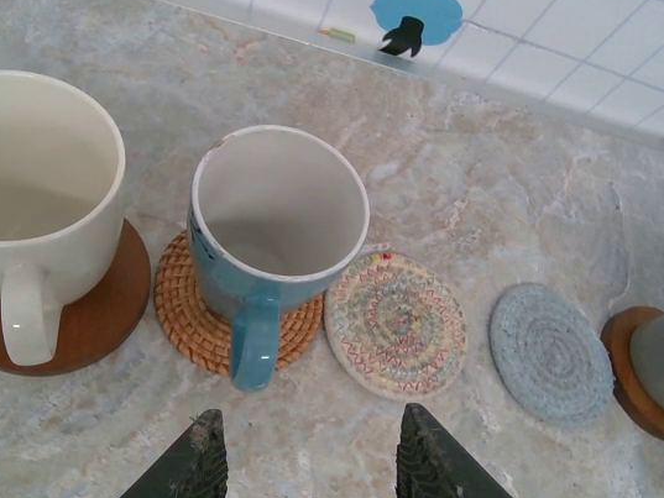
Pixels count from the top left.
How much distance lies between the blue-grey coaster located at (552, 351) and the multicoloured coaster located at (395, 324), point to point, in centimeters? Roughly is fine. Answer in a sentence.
Between the blue-grey coaster located at (552, 351) and the multicoloured coaster located at (395, 324), the distance is 13 centimeters.
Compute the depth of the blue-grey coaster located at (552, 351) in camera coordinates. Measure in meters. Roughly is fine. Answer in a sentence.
The blue-grey coaster located at (552, 351) is at a depth of 0.37 meters.
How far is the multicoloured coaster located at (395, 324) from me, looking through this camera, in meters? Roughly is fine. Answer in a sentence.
The distance between the lens and the multicoloured coaster located at (395, 324) is 0.33 meters.
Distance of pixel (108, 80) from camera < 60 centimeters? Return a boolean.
true
